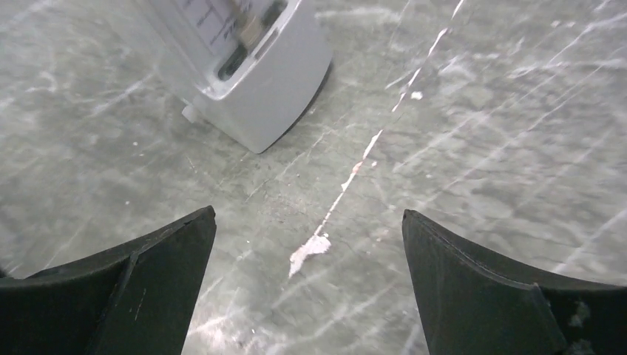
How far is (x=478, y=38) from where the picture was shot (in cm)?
24.0

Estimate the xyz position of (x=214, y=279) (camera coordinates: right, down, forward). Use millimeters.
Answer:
(-67, 65, 203)

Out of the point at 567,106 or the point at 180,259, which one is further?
the point at 567,106

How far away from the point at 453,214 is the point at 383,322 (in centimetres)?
7.9

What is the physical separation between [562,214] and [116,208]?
0.965 feet

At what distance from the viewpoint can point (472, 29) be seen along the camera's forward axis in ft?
0.797

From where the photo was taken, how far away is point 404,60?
0.239 meters

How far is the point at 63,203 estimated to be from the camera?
0.226m

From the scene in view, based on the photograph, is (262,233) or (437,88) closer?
(262,233)

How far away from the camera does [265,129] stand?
8.27 inches

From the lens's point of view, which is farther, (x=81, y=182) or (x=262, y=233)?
(x=81, y=182)

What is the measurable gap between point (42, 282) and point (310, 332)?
0.154 m

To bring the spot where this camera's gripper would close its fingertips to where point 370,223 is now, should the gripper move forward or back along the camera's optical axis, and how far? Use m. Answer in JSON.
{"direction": "forward", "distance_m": 0.056}

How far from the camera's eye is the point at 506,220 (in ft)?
0.654

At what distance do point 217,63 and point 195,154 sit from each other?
0.082 meters

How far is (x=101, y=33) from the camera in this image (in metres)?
0.269

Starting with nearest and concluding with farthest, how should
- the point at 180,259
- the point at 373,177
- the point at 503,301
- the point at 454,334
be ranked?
the point at 503,301, the point at 454,334, the point at 180,259, the point at 373,177

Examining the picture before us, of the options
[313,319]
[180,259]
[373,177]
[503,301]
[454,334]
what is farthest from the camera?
[373,177]

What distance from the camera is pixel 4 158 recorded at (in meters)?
0.241

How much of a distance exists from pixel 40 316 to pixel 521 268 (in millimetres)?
103

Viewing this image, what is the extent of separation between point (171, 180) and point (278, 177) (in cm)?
7.6

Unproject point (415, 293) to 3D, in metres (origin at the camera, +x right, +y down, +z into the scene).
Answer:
(0.038, 0.047, 0.127)

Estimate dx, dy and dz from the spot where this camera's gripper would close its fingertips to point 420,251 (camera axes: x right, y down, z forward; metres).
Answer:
(0.044, 0.010, -0.026)

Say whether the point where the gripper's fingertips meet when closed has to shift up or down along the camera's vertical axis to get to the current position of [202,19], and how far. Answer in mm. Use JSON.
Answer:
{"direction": "up", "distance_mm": 94}

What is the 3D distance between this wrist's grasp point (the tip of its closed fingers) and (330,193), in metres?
0.066

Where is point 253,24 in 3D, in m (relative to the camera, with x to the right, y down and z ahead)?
(-0.036, -0.083, 0.175)

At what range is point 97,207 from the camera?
0.223 m
